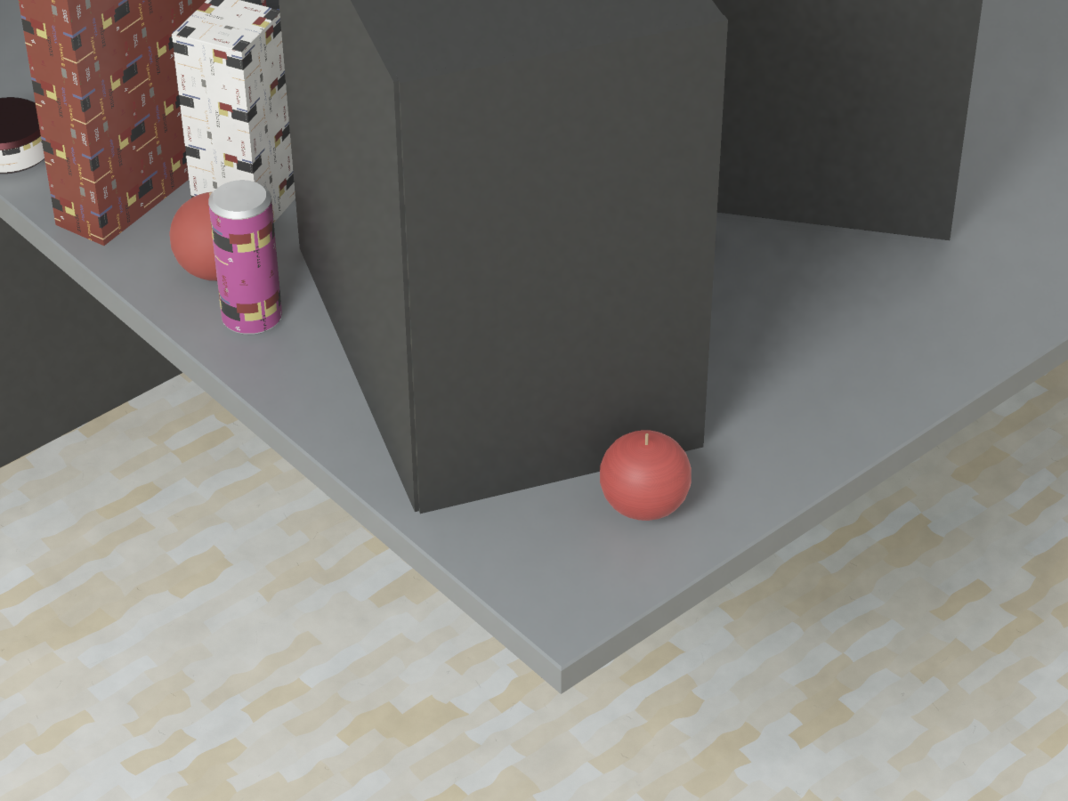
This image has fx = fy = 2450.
**What's farther from the viewpoint: the spot at pixel x=991, y=665 or the can at x=246, y=256?**
spot at pixel x=991, y=665

**Tell me how far into the scene the box at x=235, y=99 sits, measured from the camera. I need it in feet. Roughly is fine. Leave out the unit.**
7

**Is the spot at pixel x=221, y=261 less than 14 ft out from the lens?**
yes

**Tell me how far into the scene the spot at pixel x=1034, y=15 sits, measured from the camera. I need it in feet. Roughly is fine. Leave out the unit.**
8

**Is the spot at pixel x=699, y=795 or is the spot at pixel x=807, y=67 the farther one from the camera?**
spot at pixel x=699, y=795

**distance from camera to the spot at pixel x=247, y=205 in feet? Roughly is fine. Leave out the unit.**
7

**Does the gap between the lens and the spot at pixel x=262, y=295 exceed 4.4 ft?**
yes

